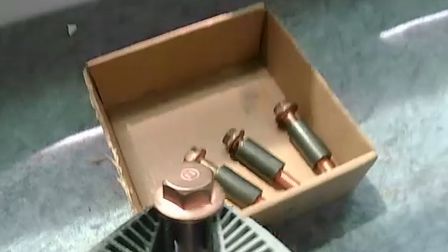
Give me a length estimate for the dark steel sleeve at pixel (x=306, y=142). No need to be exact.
36 millimetres.
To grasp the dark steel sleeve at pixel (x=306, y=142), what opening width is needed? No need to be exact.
17 millimetres.
